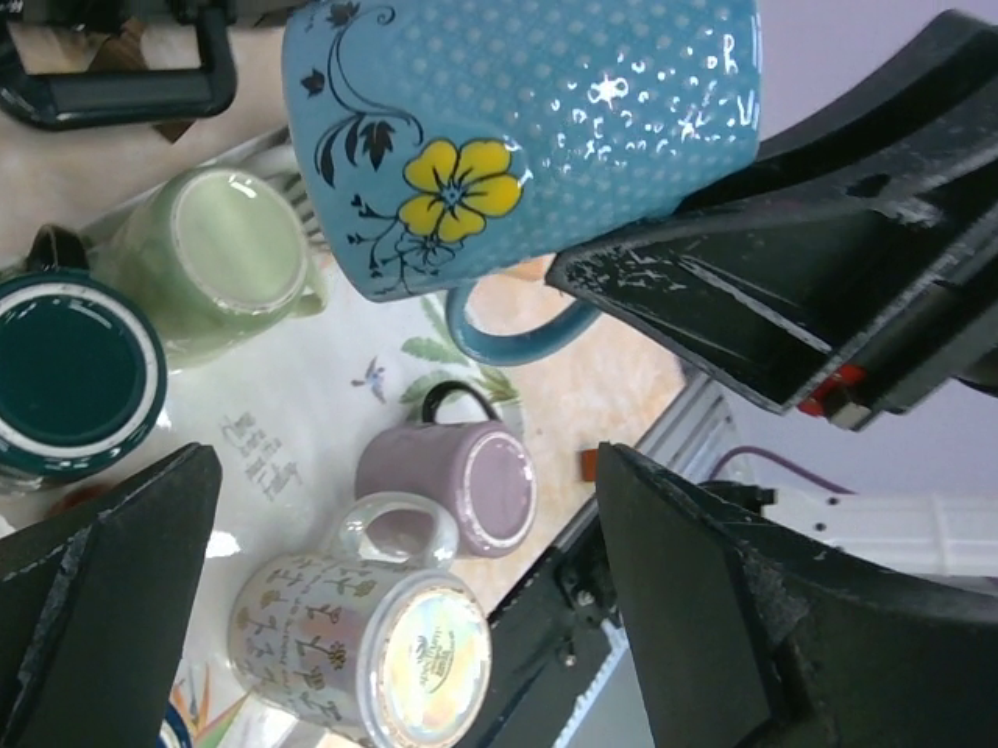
Prompt: Imagine someone sliding the dark teal mug at (41, 382) over to the leaf-print tray at (298, 396). Right or left, in the image?
Response: right

Prompt: Is the 1.3 centimeters finger gap too small to fit the yellow flower? True or false?
Response: true

Prompt: Someone wants to drag the leaf-print tray at (298, 396) to the yellow flower. Do they drag it right or left in the picture?
Response: right

Prompt: what move in the camera's directions, left/right, up/down and forward/back, gets the dark teal mug at (41, 382) to where the blue mug at (515, 125) is? Use centimetres.
Response: 16.2 centimeters to the right; 5.8 centimeters up; 10.6 centimeters back

Prompt: In terms of distance from the camera, is the yellow flower closer or farther than the leaf-print tray at (298, 396)?
Response: closer

Prompt: To head to the leaf-print tray at (298, 396), should the yellow flower move down or up in the image?
Response: down

